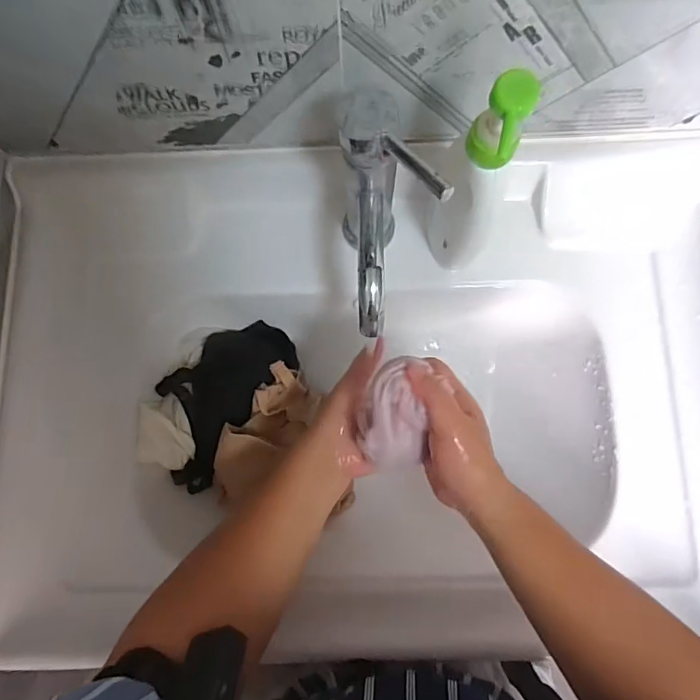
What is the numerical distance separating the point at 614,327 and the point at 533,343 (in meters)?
0.082

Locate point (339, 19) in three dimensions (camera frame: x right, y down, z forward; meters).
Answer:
(-0.008, -0.232, 0.363)

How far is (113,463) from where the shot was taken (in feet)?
1.611

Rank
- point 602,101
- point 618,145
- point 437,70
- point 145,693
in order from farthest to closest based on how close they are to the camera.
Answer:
point 618,145 → point 602,101 → point 437,70 → point 145,693

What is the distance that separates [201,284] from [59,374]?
0.551 ft

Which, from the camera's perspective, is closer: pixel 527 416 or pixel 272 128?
pixel 272 128

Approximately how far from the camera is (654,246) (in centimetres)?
50.7

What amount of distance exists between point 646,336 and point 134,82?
0.524 m

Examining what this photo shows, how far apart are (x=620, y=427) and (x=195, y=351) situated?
44.6 centimetres

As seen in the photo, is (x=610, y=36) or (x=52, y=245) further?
(x=52, y=245)

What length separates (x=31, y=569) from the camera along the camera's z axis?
44.9cm

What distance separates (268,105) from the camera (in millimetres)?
444

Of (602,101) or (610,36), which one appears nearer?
(610,36)

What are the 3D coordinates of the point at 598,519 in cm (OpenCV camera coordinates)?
(24.3, 16.8, 47.1)

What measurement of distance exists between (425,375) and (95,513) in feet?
1.196

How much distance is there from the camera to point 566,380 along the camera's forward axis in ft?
1.725

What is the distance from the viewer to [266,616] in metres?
0.355

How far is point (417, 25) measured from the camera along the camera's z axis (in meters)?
0.369

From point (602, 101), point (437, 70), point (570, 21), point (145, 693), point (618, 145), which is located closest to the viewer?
point (145, 693)

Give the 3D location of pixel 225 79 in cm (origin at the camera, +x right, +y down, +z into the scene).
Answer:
(-10.1, -21.6, 41.2)

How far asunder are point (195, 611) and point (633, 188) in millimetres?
556

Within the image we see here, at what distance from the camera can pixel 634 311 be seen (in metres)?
0.502

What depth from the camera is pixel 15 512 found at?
0.451 m
